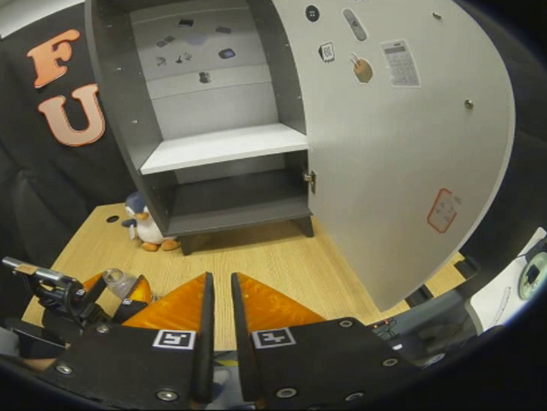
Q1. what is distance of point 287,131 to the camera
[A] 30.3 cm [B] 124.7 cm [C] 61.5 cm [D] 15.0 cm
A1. [C] 61.5 cm

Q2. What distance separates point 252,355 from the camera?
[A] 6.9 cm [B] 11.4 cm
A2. [A] 6.9 cm

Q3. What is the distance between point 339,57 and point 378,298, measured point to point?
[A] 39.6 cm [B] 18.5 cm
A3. [A] 39.6 cm

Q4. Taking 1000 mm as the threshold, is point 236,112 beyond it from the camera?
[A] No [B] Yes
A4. [A] No

